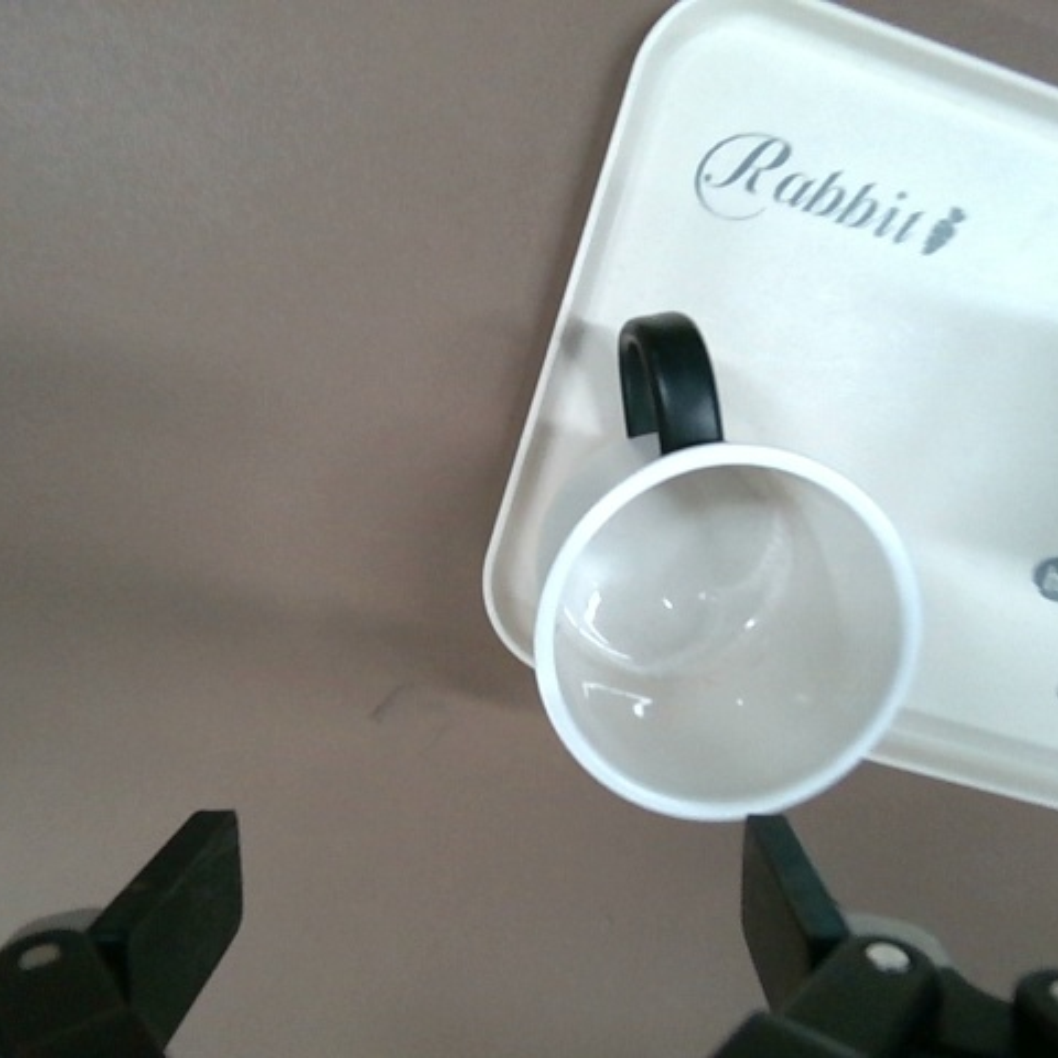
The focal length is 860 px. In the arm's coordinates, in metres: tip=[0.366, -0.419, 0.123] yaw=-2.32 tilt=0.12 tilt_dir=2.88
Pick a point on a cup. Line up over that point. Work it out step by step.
Cup: pixel (728, 629)
Going straight down, the gripper lands at: (492, 643)
Offset right in the image ≈ 0.081 m
Offset up in the image ≈ 0.003 m
Image right, in the arm's axes = (cos(yaw), sin(yaw)) = (cos(-2.32), sin(-2.32)) = (-0.681, -0.732)
Image up, in the arm's axes = (-sin(yaw), cos(yaw)) = (0.732, -0.681)
Move = offset right × image right + offset up × image up = 0.081 × (-0.681, -0.732) + 0.003 × (0.732, -0.681) = (-0.053, -0.061) m
New position = tip + move = (0.366, -0.419) + (-0.053, -0.061) = (0.313, -0.480) m
Length of the move = √((-0.053)² + (-0.061)²) = 0.081 m
Lined up before the move (within 0.02 m)? 0.081 ≥ 0.02, so no
